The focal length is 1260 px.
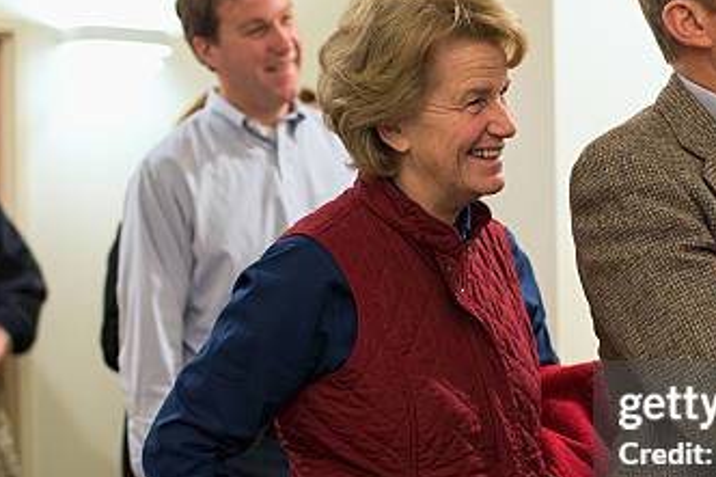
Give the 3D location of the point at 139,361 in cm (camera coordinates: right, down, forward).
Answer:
(-36, 21, 213)

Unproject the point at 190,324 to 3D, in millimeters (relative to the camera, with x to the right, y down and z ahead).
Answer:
(-283, 147, 2174)

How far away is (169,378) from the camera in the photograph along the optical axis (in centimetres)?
211

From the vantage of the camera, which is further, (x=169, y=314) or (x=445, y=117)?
(x=169, y=314)

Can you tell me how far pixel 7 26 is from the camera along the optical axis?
4564 millimetres

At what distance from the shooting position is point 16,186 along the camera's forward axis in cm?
461

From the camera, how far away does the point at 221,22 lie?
224 cm

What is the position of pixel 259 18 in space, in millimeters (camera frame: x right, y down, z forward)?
(-168, -381, 2224)

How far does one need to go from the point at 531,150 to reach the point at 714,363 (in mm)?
1240

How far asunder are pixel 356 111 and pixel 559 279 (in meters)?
1.08

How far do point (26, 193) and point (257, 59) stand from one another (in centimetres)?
260

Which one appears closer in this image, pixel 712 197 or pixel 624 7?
pixel 712 197

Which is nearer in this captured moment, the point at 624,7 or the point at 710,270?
the point at 710,270

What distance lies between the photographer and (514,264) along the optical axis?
5.20 feet

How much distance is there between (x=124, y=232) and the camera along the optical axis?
88.8 inches

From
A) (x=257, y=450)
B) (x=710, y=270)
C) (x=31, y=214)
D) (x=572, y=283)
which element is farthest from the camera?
(x=31, y=214)

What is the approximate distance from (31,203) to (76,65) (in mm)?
539

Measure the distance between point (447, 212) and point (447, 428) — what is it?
10.0 inches

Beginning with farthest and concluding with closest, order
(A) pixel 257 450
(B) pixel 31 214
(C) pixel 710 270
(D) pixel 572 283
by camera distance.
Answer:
(B) pixel 31 214 → (D) pixel 572 283 → (A) pixel 257 450 → (C) pixel 710 270

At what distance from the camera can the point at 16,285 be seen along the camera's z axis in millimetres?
4123

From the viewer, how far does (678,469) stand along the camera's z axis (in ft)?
4.18

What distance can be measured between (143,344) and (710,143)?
111 centimetres

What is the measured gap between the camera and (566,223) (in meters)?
2.42
